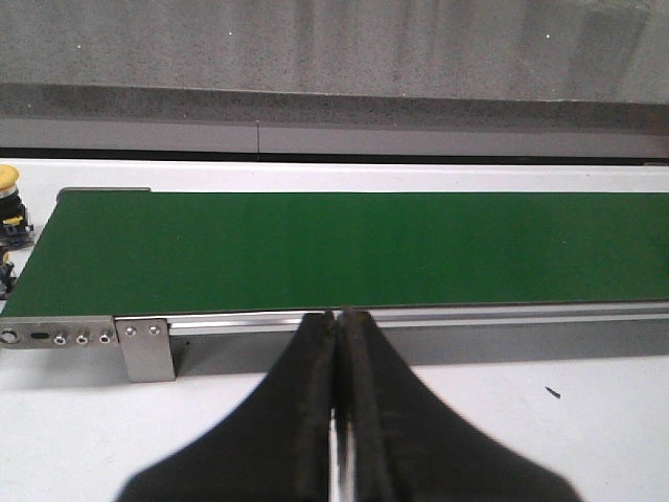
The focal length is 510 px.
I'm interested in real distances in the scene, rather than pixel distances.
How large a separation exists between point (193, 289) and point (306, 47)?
15.93 inches

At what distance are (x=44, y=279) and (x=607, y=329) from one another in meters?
0.47

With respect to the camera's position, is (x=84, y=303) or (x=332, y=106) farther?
(x=332, y=106)

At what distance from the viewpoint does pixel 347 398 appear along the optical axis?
0.10 m

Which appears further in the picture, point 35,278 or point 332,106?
point 332,106

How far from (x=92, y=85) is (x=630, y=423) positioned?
60.5cm

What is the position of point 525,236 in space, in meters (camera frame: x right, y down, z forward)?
(0.168, 0.008, 0.456)

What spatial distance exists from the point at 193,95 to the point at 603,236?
449 mm

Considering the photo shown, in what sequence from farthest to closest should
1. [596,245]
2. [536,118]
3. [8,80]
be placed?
[536,118], [8,80], [596,245]

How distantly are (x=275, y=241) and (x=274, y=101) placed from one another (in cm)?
23.5

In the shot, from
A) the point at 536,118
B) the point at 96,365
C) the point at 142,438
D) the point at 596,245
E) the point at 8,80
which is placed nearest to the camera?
the point at 142,438

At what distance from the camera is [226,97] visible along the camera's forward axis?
591mm

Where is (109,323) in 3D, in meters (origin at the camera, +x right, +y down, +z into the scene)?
(-0.153, 0.065, 0.349)

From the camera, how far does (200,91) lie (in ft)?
1.91

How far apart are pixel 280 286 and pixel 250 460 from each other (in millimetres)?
326

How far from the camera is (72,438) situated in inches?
13.88

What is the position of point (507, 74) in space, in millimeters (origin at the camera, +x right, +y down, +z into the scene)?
(229, -203, 686)

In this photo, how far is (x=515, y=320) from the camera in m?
0.40

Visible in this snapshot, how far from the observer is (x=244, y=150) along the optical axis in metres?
0.65

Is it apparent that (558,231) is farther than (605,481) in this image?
Yes

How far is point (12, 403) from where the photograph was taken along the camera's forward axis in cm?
36.9

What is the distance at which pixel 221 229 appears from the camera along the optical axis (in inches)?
17.09

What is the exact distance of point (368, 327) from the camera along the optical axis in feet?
0.35
